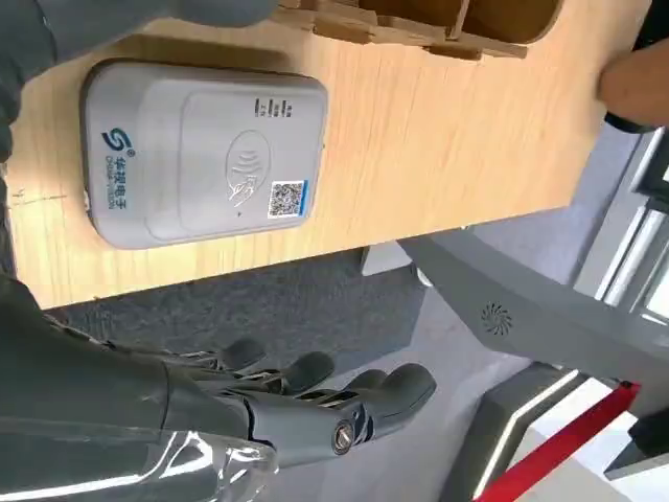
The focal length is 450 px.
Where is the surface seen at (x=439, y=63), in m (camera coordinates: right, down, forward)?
(0.079, -0.142, 0.347)

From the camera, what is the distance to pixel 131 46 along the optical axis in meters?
0.206

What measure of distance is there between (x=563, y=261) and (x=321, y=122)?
3.130m

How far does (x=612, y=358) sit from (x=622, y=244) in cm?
243.9

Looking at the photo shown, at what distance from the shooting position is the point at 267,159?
0.812 feet

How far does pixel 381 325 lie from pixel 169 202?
5.652 feet

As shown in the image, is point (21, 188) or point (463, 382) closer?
point (21, 188)

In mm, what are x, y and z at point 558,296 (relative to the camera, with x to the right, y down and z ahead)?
(606, 123, 1255)

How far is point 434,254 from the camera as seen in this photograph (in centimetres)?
141.0

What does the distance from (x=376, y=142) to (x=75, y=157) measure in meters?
0.205

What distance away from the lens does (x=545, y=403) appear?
10.463ft

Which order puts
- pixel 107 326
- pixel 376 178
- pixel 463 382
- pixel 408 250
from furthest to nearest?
pixel 463 382 > pixel 408 250 > pixel 107 326 > pixel 376 178

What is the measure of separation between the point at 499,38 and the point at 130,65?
0.512 ft

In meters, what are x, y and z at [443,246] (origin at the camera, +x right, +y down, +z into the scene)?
(0.334, -0.014, 1.412)

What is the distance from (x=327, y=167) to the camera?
0.319m

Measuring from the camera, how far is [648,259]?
12.051ft

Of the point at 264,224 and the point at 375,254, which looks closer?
the point at 264,224

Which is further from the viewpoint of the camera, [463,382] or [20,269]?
[463,382]

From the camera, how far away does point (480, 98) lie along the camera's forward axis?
0.399 metres

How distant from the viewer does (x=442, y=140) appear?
39.0 cm

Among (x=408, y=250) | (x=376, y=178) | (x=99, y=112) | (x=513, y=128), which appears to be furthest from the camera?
(x=408, y=250)

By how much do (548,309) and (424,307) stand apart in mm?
890

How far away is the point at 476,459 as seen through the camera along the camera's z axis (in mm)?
3213
